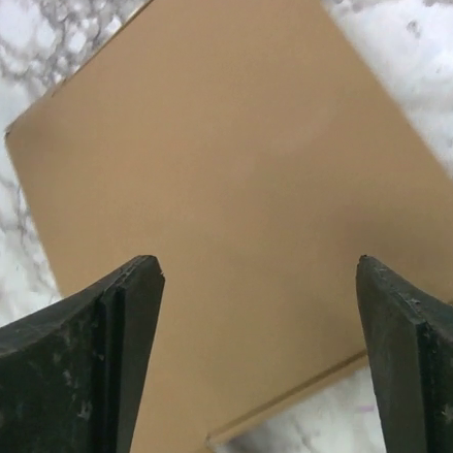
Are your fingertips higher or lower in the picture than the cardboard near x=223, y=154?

The fingertips are lower in the picture.

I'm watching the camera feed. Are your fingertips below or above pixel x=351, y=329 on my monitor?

The fingertips appear above pixel x=351, y=329 in the camera image.

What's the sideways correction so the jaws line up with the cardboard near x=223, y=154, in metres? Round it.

0.02 m to the left, approximately.

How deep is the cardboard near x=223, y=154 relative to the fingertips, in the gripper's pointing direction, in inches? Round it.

Around 4 in forward.

